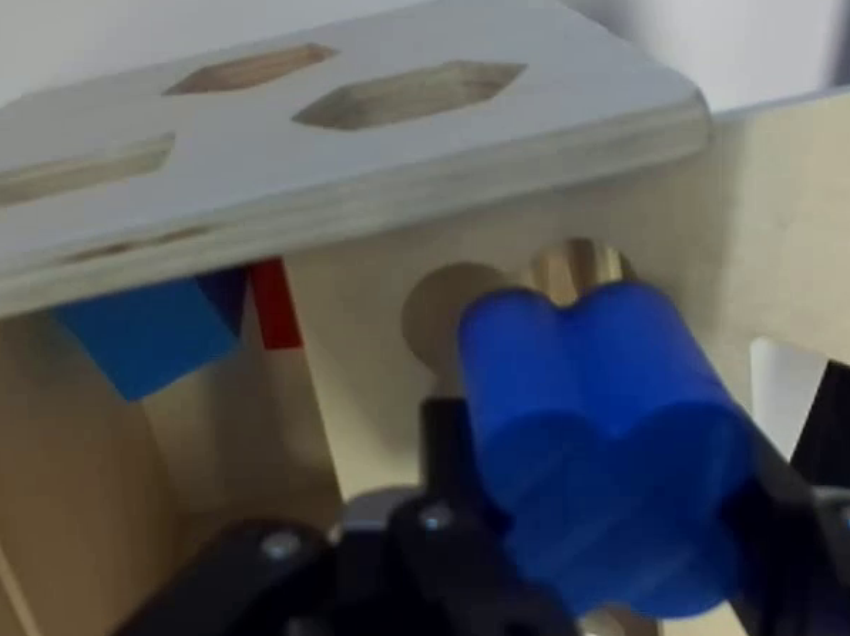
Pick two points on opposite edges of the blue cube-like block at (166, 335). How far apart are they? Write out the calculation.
Real size ≈ 3.3 cm
Edge pixels: (90, 354), (241, 318)
Size in pixels = √((241 − 90)² + (354 − 318)²) = 155 px
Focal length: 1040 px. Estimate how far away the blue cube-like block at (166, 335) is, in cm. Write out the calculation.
Depth = focal length × real size / size in pixels = 1040 × 3.3 / 155 = 22.1 cm
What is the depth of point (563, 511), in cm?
14.2
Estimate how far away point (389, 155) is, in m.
0.156
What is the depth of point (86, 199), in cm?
17.0
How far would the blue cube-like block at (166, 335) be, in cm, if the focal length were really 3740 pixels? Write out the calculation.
Depth = focal length × real size / size in pixels = 3740 × 3.3 / 155 = 79.6 cm
